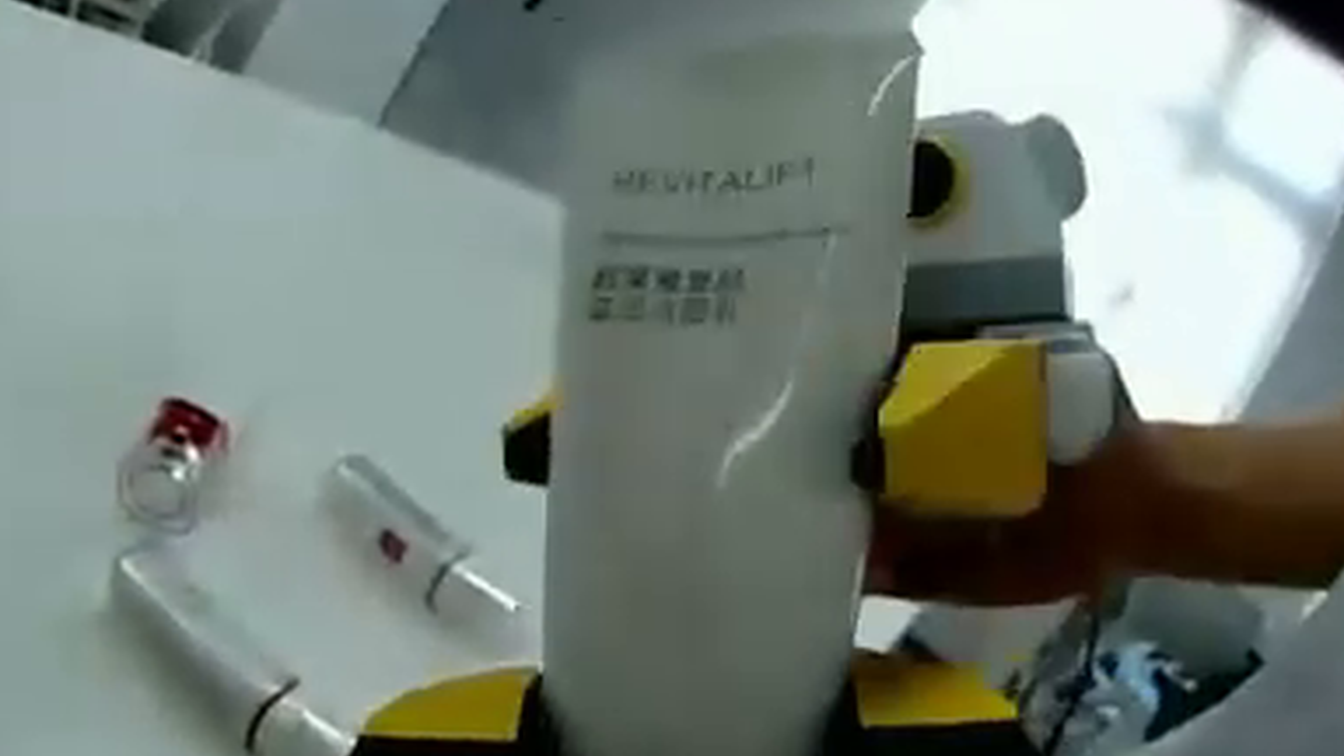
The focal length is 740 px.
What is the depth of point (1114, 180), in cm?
218.1
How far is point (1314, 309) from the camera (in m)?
1.861
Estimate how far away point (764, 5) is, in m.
2.819
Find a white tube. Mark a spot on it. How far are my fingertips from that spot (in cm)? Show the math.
Where the fingertips would meet: at (681, 613), depth ≈ 12.4 cm
White tube: at (740, 176), depth ≈ 8.8 cm
Ahead = object depth − fingertip depth = 8.8 − 12.4 = -3.6 cm
Right of the fingertips ≈ 0.8 cm
Down from the fingertips ≈ -6.9 cm
Straight-line distance = √(ahead² + right² + down²) = √((-3.6)² + 0.8² + (-6.9)²) = 7.8 cm
